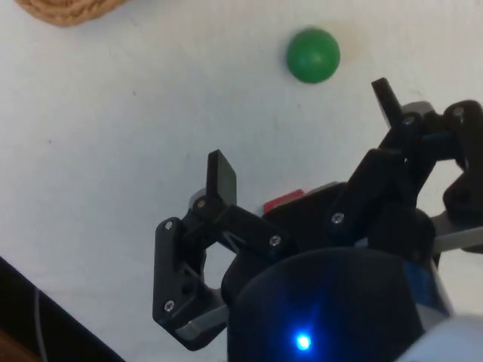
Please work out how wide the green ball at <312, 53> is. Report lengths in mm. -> Somewhere near 42 millimeters.
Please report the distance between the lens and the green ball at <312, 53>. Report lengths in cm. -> Depth: 35.9 centimeters.
